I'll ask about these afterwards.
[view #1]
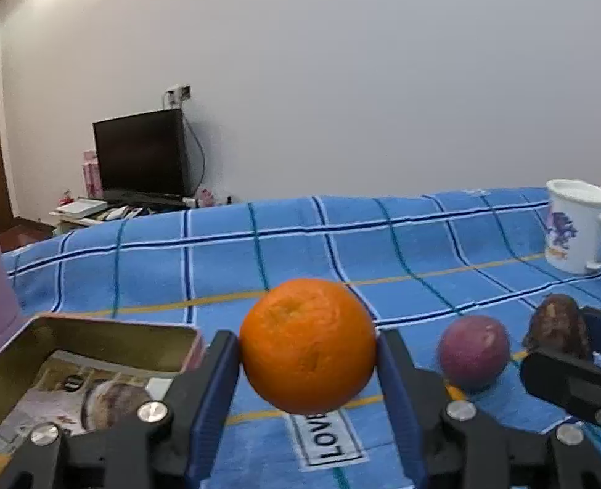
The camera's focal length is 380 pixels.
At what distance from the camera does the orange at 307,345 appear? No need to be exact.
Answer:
107 millimetres.
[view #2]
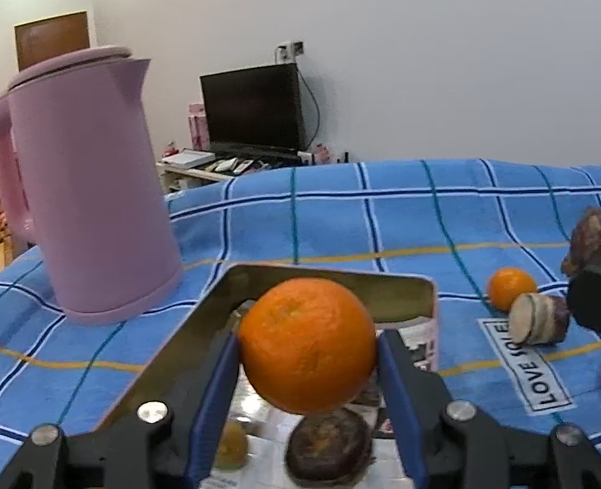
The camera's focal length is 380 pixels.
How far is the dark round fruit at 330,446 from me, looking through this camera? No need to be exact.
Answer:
153 millimetres.
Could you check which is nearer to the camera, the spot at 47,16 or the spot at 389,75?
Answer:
The spot at 389,75.
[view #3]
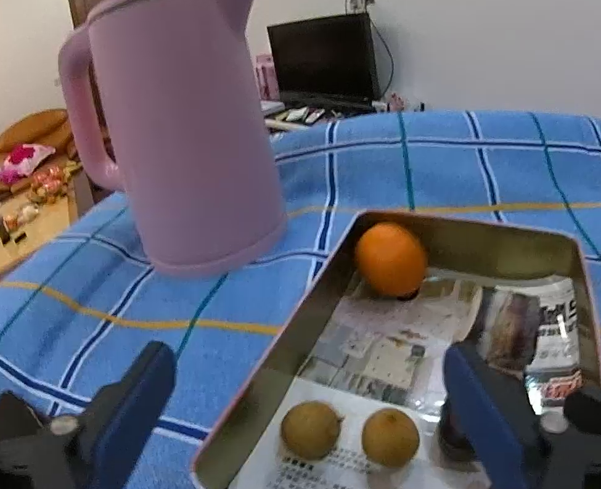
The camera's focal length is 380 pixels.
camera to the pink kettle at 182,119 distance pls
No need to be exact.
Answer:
240 millimetres.
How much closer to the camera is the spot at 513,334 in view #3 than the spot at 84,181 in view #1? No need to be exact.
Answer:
2248 millimetres.
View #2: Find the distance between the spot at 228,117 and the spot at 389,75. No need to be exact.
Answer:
989 millimetres.
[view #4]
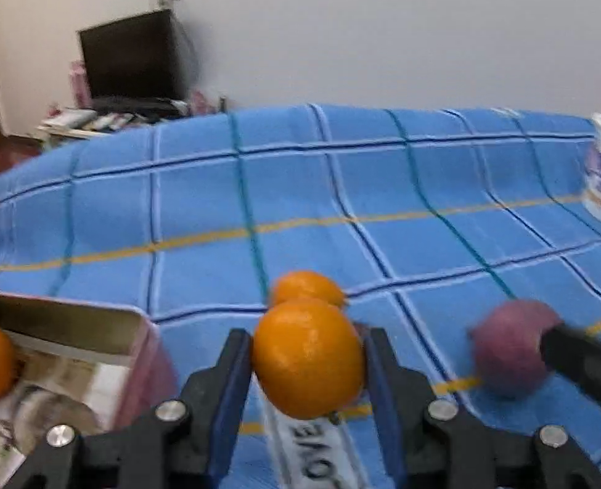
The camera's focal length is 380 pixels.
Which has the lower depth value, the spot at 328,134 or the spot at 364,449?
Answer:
The spot at 364,449.
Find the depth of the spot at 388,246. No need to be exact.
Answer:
268 millimetres.
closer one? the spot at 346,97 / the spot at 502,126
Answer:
The spot at 502,126.
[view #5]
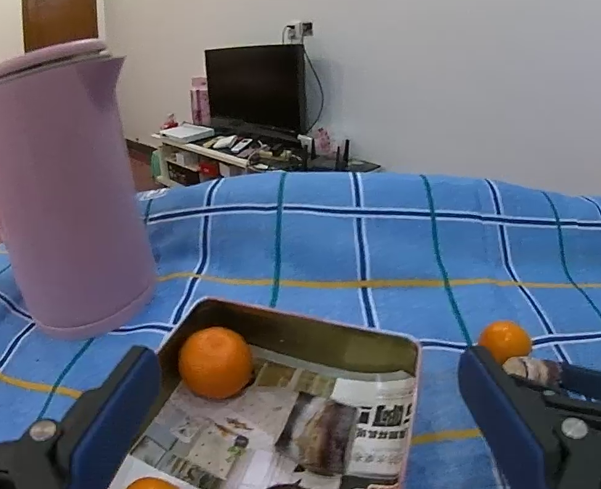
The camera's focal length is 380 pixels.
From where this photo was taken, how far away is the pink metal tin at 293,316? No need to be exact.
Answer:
233 millimetres.
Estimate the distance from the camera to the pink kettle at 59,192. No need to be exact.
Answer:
227 millimetres.
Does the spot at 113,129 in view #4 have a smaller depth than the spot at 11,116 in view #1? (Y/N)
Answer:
Y.
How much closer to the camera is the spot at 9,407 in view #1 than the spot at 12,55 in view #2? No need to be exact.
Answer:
2522 millimetres.
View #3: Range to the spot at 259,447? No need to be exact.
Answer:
163 millimetres.
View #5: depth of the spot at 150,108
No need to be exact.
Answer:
2995 millimetres.
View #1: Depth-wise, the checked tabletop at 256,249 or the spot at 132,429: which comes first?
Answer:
The spot at 132,429.
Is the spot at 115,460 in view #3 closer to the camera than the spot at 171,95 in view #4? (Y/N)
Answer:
Y.
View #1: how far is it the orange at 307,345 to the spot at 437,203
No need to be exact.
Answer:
392 millimetres.
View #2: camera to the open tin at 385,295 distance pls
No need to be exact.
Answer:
253 millimetres.
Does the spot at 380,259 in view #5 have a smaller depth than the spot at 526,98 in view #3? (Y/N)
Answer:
Y.
